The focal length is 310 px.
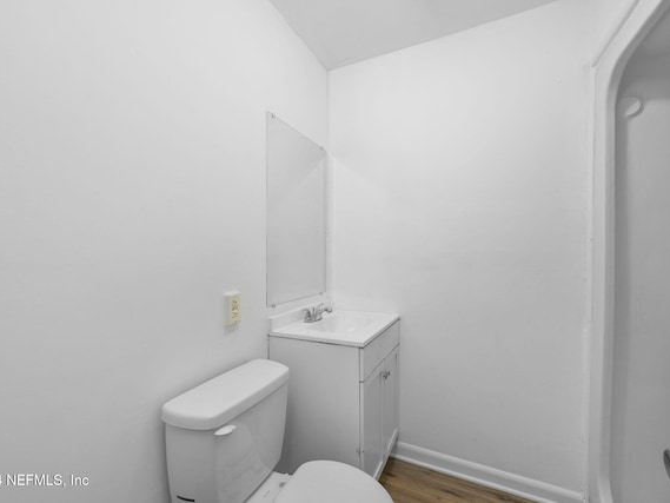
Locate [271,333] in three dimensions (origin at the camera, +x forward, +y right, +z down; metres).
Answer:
(1.50, -0.31, 0.40)

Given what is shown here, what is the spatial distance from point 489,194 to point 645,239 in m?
0.64

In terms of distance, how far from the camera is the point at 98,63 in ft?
2.77

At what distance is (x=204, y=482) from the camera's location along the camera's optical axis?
3.00 ft

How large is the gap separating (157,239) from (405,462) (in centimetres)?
178

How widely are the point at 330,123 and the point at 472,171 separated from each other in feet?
3.17

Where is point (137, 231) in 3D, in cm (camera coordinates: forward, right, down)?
(94, -60, -6)

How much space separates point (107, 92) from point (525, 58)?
1818 mm

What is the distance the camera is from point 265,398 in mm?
1111

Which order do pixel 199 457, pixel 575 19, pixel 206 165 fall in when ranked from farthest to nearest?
1. pixel 575 19
2. pixel 206 165
3. pixel 199 457

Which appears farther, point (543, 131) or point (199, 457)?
point (543, 131)

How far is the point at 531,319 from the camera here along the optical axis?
1.53 meters

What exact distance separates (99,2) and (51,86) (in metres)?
0.30

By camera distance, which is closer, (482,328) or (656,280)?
(656,280)

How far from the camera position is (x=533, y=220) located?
60.0 inches

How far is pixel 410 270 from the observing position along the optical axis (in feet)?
5.90

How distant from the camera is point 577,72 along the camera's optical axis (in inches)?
56.8

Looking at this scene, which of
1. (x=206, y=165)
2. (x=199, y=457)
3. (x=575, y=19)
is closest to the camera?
(x=199, y=457)

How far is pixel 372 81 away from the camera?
1902 millimetres

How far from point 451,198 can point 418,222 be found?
0.71ft

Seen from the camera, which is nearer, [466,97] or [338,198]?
[466,97]

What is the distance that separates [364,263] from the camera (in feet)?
6.30

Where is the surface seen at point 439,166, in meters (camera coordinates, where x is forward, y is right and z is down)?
(1.72, 0.59, -0.48)
